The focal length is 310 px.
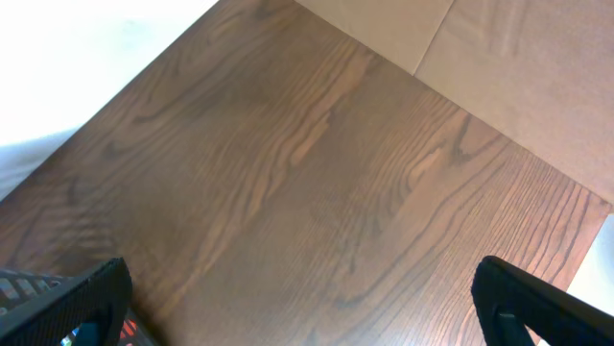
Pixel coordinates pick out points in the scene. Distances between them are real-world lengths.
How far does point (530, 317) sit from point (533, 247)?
1.750 feet

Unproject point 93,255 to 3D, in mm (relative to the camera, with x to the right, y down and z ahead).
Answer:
(-343, 136, 502)

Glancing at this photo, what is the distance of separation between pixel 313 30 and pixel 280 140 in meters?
0.244

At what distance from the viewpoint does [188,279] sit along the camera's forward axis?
19.25 inches

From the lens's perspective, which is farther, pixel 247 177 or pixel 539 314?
pixel 247 177

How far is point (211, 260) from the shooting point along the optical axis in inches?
19.53

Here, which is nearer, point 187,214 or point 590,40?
point 590,40

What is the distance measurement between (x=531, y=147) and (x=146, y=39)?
0.709 meters

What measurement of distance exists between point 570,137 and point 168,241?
25.48 inches

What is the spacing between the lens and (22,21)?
1.311 feet

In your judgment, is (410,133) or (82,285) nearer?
(82,285)

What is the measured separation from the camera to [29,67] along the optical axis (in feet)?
1.438

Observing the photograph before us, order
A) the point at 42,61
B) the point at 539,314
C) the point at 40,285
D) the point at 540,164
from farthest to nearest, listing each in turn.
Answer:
1. the point at 540,164
2. the point at 42,61
3. the point at 40,285
4. the point at 539,314

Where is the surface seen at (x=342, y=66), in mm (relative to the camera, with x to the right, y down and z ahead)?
(72, -200, 593)

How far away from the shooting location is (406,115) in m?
0.562

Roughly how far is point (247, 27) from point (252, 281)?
1.578 feet

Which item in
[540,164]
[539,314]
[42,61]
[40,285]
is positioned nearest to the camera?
[539,314]

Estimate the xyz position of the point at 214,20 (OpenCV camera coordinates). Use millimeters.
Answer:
(-183, -306, 629)

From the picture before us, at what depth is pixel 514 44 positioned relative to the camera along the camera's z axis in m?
0.411

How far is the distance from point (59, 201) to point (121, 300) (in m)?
0.569

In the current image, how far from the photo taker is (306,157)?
543 mm

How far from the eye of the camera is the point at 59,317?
68mm

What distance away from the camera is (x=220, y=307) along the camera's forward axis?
18.75 inches
